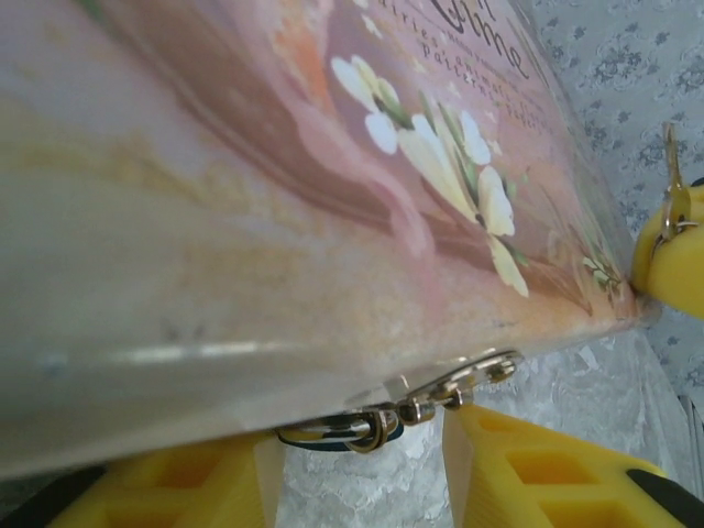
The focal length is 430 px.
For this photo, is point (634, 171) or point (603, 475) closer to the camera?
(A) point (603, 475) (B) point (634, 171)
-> (A)
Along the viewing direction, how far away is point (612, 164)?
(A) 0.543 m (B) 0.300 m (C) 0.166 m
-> (A)
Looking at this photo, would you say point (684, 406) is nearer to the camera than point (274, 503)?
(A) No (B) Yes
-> (A)
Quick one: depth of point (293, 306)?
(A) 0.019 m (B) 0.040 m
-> (B)
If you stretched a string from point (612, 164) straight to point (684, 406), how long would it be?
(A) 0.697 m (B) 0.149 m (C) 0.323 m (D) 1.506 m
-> (C)
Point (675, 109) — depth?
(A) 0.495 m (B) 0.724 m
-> (A)
